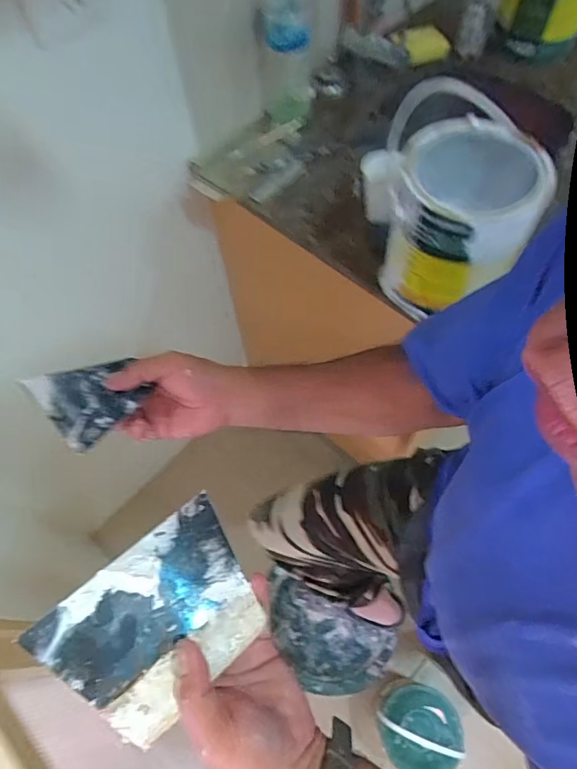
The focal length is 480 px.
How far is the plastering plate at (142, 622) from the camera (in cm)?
31.8
